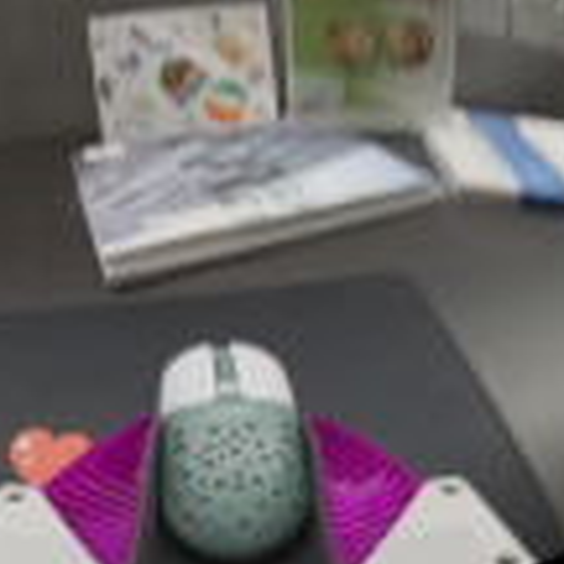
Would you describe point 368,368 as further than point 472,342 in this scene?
No

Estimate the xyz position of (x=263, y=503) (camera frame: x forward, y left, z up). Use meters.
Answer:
(0.131, 0.004, -0.070)

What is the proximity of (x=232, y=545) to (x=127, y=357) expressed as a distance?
135mm

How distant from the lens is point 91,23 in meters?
0.409

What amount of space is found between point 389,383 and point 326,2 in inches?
15.67

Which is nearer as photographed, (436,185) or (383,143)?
(436,185)

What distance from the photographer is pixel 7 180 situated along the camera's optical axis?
40.9 cm

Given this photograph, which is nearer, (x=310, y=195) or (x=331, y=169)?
(x=310, y=195)

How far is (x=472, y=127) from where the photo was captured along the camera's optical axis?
1.711 feet

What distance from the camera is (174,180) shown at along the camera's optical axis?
0.388 metres

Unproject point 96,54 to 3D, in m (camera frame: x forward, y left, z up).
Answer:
(0.424, 0.197, 0.247)

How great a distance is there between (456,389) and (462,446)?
3.8 centimetres

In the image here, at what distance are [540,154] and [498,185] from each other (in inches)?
5.76

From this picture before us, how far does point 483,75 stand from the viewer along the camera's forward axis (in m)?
0.578

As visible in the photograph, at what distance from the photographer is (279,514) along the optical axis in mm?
132

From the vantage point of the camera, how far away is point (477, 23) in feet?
1.729

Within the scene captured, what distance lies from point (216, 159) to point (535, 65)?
0.541 meters

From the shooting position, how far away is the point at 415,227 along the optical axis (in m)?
0.372

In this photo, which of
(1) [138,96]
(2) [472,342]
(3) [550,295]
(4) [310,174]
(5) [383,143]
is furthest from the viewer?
(5) [383,143]

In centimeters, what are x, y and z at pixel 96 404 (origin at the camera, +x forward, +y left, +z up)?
(20.9, 9.0, -6.3)

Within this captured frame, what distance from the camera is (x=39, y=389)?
212 mm

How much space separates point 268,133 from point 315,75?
0.085 meters

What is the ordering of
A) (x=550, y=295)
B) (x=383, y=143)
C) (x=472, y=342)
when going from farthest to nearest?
1. (x=383, y=143)
2. (x=550, y=295)
3. (x=472, y=342)
